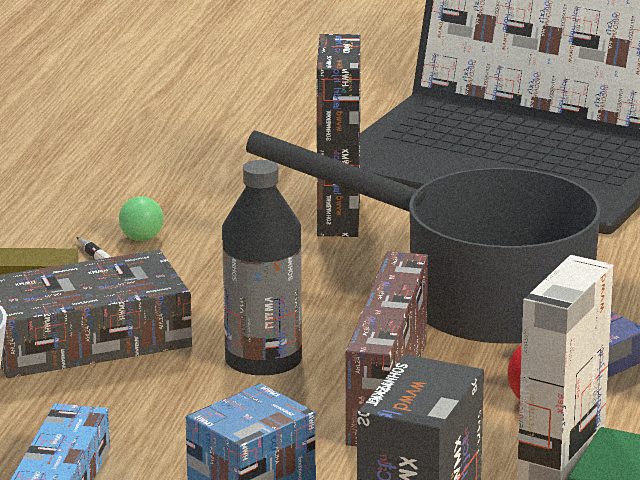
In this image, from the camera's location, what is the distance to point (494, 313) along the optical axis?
7.080ft

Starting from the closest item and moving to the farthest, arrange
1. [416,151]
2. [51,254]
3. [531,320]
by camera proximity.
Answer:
[531,320] < [51,254] < [416,151]

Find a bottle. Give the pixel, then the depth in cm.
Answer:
(262, 277), 207.9 cm

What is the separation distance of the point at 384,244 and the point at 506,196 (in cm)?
13.6

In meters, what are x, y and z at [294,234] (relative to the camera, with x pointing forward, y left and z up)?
(2.079, 0.021, 0.005)

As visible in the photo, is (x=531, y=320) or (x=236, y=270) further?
(x=236, y=270)

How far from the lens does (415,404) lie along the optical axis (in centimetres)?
173.6

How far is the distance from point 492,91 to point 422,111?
0.078 meters

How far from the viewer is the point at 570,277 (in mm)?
1898

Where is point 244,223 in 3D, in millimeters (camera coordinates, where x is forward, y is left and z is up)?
(2070, 63, 14)

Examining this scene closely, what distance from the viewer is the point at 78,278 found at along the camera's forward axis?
2.167 m

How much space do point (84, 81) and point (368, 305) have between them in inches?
30.85

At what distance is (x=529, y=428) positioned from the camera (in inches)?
75.20

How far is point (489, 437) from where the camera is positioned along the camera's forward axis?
79.64 inches

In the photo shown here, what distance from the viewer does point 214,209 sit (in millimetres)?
2426

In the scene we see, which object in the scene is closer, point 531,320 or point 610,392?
point 531,320

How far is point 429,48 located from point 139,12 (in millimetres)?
437

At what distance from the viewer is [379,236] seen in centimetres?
236.9
